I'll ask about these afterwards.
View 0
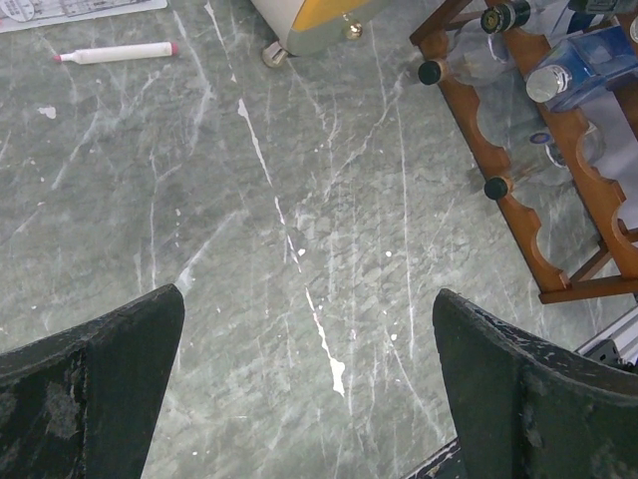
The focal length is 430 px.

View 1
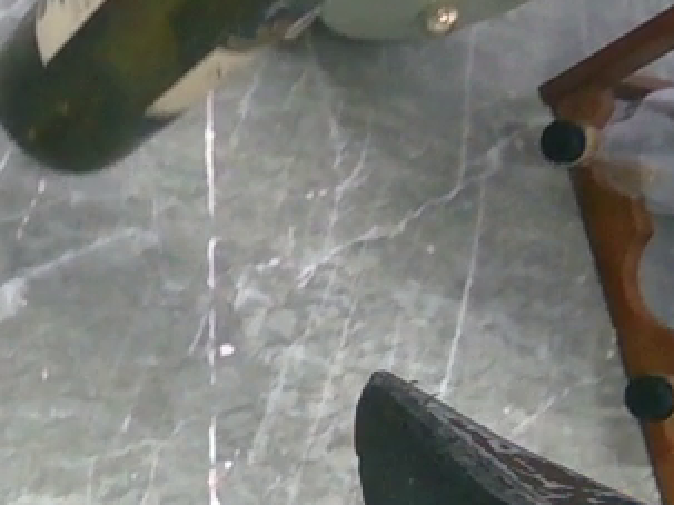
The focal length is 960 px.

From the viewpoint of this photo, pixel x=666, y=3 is 37.2 inches away.
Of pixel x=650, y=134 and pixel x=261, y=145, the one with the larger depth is pixel x=650, y=134.
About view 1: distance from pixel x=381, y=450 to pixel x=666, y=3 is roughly 34.9 inches
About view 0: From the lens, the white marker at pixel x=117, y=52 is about 15.9 inches away.
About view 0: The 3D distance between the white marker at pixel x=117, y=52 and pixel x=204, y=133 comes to 4.2 inches.
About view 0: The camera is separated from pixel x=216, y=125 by 17.4 inches.
